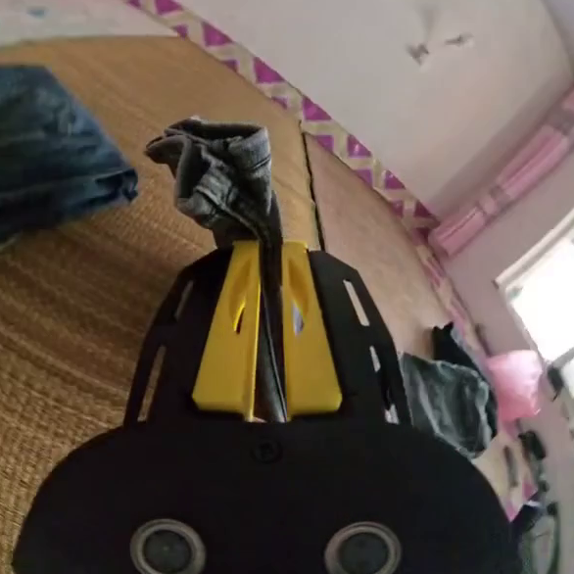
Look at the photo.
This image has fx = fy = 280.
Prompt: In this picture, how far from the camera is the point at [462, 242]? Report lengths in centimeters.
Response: 220.3 cm

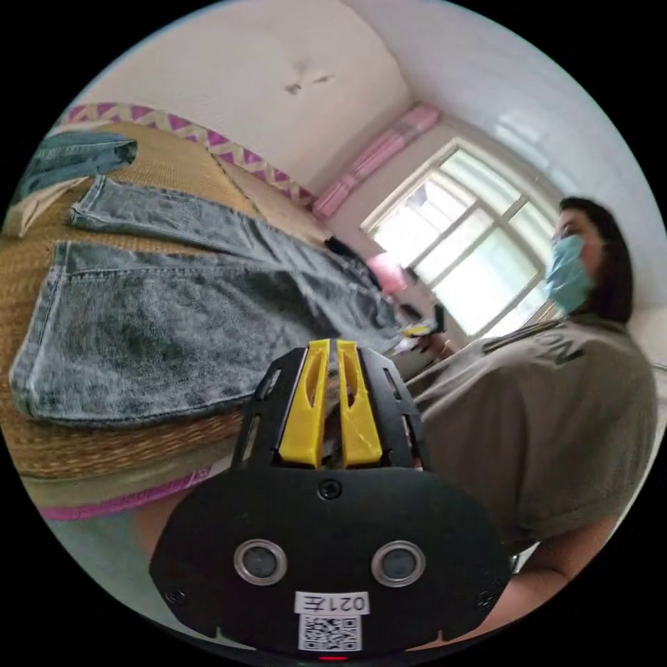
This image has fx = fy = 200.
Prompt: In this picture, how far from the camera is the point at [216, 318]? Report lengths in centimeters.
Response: 23.0 cm

